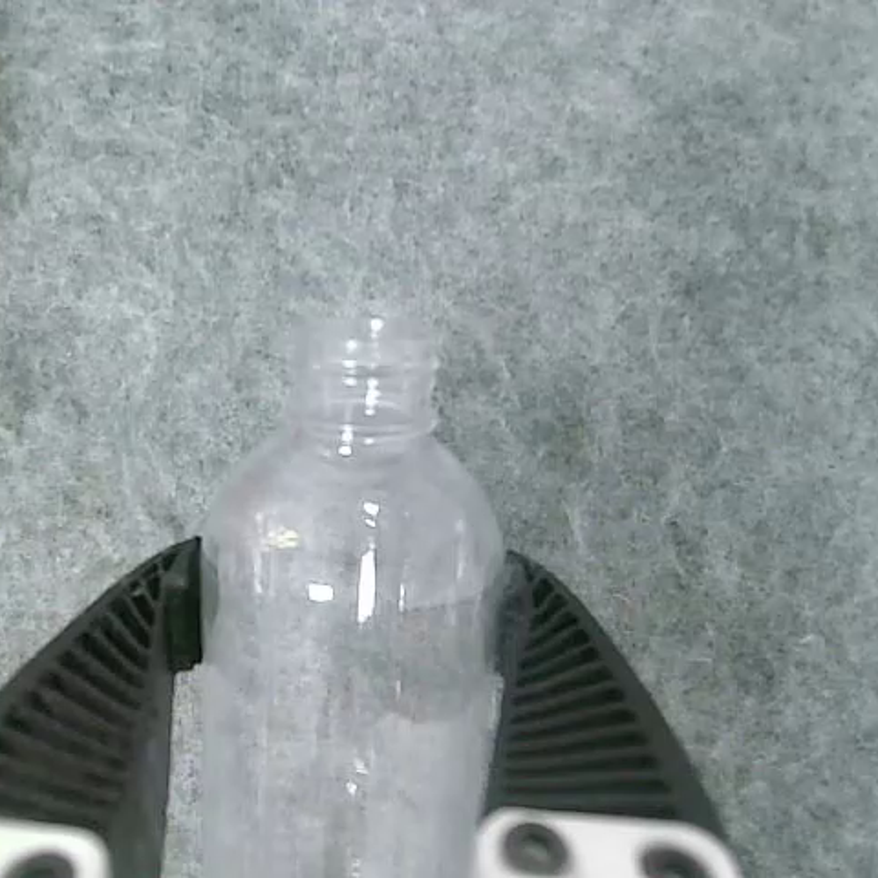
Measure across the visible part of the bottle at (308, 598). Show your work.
Actual size ≈ 4.2 cm
Endpoints: (203, 598), (487, 598)
Apparent size = 487 − 203 = 284 px
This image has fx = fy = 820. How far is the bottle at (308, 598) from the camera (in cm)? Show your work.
Distance from the camera = focal length × actual size / apparent size = 820 × 4.2 / 284 = 12.1 cm
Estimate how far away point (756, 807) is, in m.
0.169
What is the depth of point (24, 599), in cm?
17.8
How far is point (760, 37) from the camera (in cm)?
19.4
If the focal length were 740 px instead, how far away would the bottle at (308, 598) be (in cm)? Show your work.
Distance from the camera = focal length × actual size / apparent size = 740 × 4.2 / 284 = 10.9 cm
